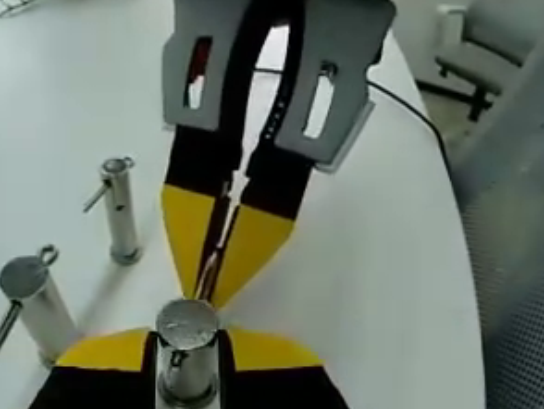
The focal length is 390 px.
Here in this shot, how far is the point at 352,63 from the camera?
12.6 cm

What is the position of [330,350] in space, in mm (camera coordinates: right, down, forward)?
(32, 73, 187)

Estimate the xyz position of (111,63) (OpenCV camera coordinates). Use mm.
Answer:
(-171, -154, 382)

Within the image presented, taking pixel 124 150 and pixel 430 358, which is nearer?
pixel 430 358

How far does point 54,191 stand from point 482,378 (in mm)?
288

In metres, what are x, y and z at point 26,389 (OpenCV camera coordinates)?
(-0.104, 0.089, 0.139)

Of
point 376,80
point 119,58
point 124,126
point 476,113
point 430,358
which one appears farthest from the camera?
point 476,113

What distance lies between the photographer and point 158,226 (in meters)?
0.227

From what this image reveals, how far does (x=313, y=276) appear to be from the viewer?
220 millimetres

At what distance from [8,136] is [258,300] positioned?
24.1 cm

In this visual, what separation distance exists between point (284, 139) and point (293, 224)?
0.096ft

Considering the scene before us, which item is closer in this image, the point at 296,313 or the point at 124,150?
the point at 296,313

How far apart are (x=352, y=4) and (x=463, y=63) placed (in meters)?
1.658

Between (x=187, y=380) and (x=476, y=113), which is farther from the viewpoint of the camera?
(x=476, y=113)

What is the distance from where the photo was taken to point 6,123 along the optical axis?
0.277m

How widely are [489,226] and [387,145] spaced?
0.376 ft

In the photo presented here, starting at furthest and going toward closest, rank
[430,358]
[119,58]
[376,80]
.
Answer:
1. [376,80]
2. [119,58]
3. [430,358]

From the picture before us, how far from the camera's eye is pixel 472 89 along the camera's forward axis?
7.251 ft

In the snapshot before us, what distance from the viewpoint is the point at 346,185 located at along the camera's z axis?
0.926 feet

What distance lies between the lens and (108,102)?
32.0 cm

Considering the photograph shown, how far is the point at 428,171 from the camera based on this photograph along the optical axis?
0.313 metres

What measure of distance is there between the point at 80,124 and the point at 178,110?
202 millimetres

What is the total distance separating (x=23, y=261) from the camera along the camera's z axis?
0.390 feet
